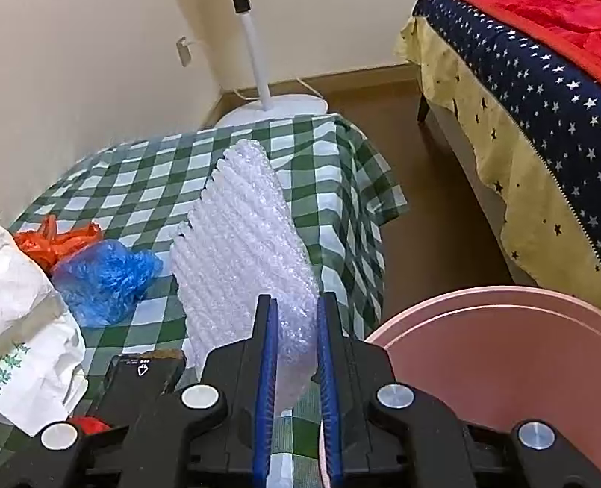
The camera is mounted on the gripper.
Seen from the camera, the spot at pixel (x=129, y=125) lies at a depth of 99 cm.
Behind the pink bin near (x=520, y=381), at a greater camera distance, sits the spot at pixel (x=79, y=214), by 21 cm.
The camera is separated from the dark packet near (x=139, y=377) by 33 cm.
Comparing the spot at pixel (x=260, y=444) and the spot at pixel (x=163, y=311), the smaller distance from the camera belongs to the spot at pixel (x=260, y=444).
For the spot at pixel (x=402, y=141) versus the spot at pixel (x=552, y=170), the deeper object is the spot at pixel (x=402, y=141).
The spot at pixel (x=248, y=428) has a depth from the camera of 8 cm.
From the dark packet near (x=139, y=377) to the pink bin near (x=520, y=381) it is 32 cm.
